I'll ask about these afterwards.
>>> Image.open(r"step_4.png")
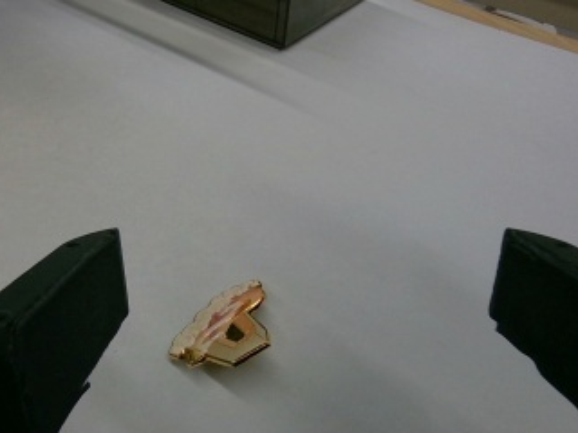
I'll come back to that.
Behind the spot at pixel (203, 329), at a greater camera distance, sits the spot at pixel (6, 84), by 84 millimetres.
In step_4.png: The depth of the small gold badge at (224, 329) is 126 millimetres.
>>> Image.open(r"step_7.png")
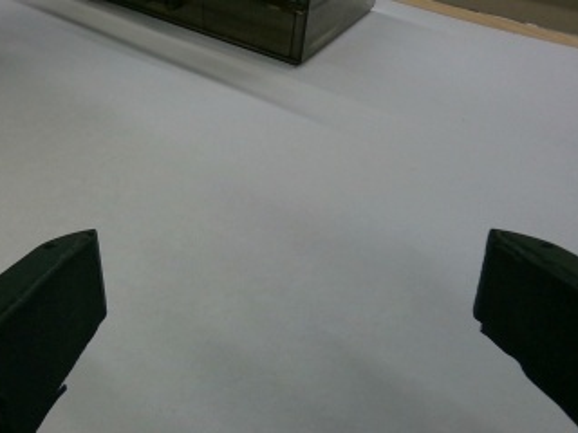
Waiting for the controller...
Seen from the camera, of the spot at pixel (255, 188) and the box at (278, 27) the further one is the box at (278, 27).
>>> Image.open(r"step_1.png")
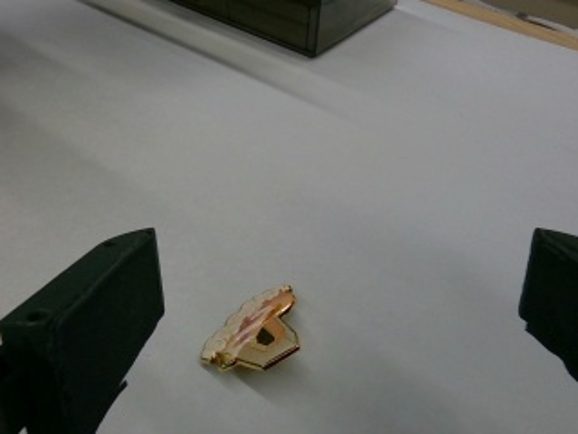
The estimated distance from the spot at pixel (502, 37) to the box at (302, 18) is 182 millimetres.
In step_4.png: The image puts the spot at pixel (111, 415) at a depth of 113 millimetres.
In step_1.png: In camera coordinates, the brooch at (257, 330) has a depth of 131 millimetres.
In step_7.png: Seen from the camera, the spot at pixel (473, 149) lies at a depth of 218 millimetres.
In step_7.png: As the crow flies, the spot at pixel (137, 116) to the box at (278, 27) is 108 millimetres.
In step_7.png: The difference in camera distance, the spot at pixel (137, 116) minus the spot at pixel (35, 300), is 148 millimetres.
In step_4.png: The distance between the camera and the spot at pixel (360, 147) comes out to 211 millimetres.
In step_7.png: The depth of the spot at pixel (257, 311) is 137 millimetres.
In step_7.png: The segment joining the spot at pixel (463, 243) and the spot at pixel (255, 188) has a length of 91 millimetres.
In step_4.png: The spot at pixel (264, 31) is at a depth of 266 millimetres.
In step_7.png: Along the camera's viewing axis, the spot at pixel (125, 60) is 247 millimetres out.
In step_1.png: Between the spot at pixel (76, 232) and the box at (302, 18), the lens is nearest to the spot at pixel (76, 232).
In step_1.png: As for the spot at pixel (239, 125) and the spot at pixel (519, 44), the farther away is the spot at pixel (519, 44).
